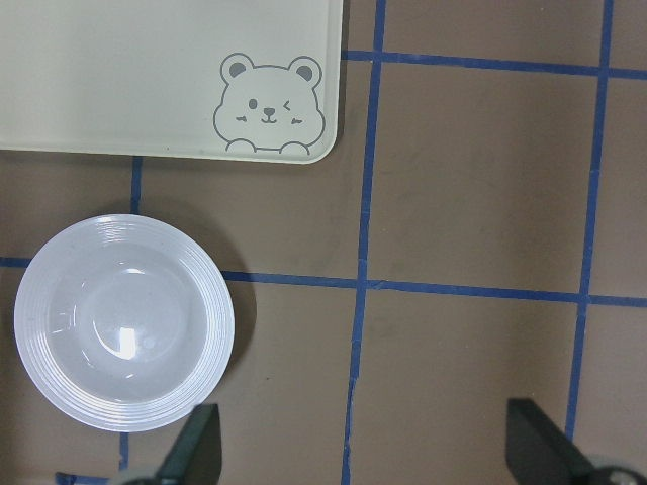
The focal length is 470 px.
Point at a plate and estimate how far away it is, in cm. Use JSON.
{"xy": [124, 313], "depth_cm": 50.0}
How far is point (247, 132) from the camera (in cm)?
49.1
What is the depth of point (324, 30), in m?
0.483
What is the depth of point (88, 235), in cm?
47.1
